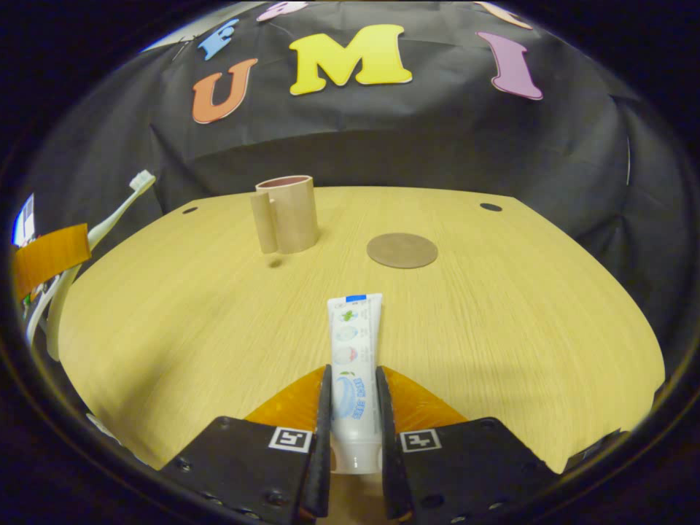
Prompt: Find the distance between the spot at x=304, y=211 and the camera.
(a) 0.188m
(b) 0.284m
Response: (b) 0.284m

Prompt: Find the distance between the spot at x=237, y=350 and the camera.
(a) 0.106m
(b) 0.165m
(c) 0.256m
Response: (b) 0.165m

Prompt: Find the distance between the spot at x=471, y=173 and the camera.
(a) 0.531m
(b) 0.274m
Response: (a) 0.531m

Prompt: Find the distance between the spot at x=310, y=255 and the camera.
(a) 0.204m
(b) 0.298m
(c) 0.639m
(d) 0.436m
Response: (b) 0.298m

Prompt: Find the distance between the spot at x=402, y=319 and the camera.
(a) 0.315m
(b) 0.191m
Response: (b) 0.191m

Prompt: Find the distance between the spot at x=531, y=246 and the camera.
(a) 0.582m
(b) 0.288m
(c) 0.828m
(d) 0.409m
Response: (b) 0.288m

